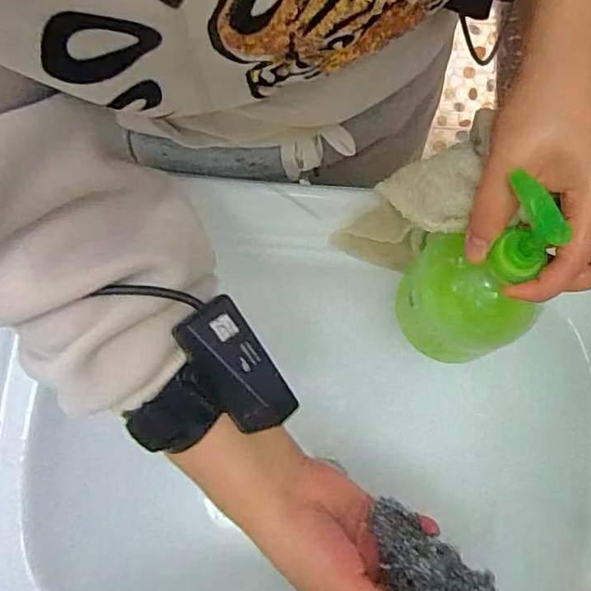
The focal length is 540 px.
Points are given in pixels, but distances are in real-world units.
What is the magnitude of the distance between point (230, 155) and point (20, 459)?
0.29 m

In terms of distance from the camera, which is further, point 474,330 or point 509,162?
point 474,330

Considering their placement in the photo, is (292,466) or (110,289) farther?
(292,466)

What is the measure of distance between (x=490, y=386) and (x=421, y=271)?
0.715 ft

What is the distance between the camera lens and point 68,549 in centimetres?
46.4

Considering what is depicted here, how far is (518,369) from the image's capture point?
1.575 ft

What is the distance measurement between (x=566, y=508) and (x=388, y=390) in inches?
7.84

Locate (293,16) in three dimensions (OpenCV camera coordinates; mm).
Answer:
(1, -111, 217)

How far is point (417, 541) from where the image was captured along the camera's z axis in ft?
1.10

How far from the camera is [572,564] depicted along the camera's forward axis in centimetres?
41.4

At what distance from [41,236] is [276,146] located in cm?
20.2

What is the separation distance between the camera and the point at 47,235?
10.57 inches

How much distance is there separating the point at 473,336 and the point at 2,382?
1.212ft

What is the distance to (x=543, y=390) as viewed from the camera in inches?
18.03

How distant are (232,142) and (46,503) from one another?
32.2cm

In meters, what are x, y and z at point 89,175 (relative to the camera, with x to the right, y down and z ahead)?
(-0.090, -0.054, 0.260)

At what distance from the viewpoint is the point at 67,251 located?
27.0cm

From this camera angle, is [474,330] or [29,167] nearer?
[29,167]

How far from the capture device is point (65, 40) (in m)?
0.19

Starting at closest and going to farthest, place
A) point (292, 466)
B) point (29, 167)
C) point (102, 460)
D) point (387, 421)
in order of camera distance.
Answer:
point (29, 167)
point (292, 466)
point (102, 460)
point (387, 421)

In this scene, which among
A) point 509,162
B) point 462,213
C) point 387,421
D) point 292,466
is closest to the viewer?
point 509,162

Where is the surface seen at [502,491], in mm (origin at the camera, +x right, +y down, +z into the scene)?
(196, 185, 489)

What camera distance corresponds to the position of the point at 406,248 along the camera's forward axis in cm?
41.7
